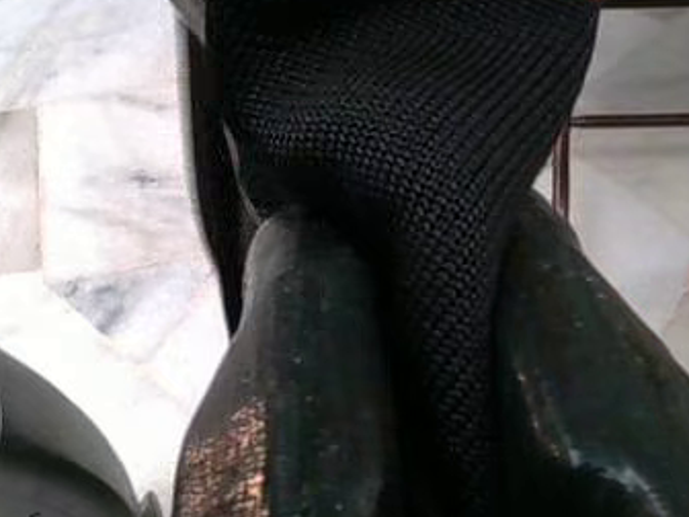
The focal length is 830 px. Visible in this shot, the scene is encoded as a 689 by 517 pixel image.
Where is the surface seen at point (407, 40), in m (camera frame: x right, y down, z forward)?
(0.005, -0.019, 0.071)

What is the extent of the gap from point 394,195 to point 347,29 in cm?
1.7

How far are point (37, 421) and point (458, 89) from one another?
365 millimetres

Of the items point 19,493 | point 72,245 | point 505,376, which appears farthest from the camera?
point 72,245

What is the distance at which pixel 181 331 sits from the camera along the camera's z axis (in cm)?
102.8

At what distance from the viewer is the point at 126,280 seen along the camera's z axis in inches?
42.34

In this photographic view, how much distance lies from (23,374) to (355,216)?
37.0 centimetres

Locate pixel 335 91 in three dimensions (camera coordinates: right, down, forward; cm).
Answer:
(-0.1, -1.4, 7.2)

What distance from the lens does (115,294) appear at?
3.484ft

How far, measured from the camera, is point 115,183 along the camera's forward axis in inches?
46.47

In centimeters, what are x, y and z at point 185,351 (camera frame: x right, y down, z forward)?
(-19.6, 11.5, 101.2)

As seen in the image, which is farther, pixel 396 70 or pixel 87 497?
pixel 87 497

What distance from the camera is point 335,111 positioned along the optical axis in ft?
0.23

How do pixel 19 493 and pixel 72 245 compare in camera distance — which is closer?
pixel 19 493

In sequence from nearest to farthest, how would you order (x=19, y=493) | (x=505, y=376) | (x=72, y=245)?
(x=505, y=376), (x=19, y=493), (x=72, y=245)

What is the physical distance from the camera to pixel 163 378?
0.99m

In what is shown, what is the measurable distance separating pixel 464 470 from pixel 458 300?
1.3 centimetres

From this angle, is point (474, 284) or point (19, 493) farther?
point (19, 493)

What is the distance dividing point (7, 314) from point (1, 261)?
91 mm

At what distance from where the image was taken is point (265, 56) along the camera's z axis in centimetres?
7.6

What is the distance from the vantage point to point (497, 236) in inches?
2.61

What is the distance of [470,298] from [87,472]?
15.72 inches

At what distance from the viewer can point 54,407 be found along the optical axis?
0.41m
